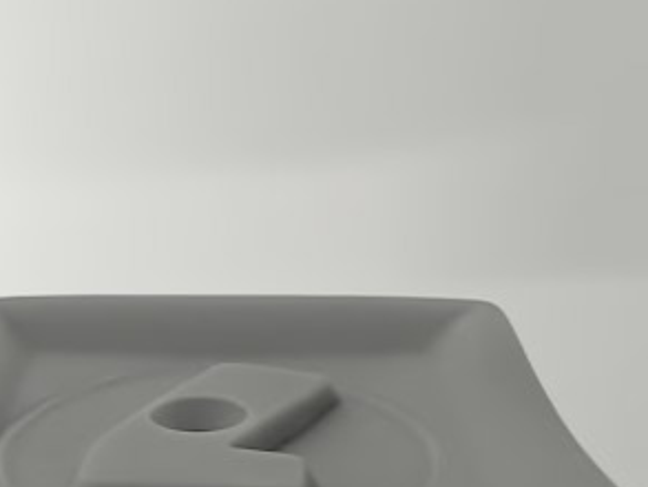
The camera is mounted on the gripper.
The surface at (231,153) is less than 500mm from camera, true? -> yes
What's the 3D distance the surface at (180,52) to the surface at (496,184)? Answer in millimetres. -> Roughly 67mm.
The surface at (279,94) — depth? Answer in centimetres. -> That's 21.7cm.
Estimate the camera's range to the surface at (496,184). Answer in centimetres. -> 22.4cm.
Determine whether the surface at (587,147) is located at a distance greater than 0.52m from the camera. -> no
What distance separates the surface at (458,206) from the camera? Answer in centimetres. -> Estimated at 22.5cm.
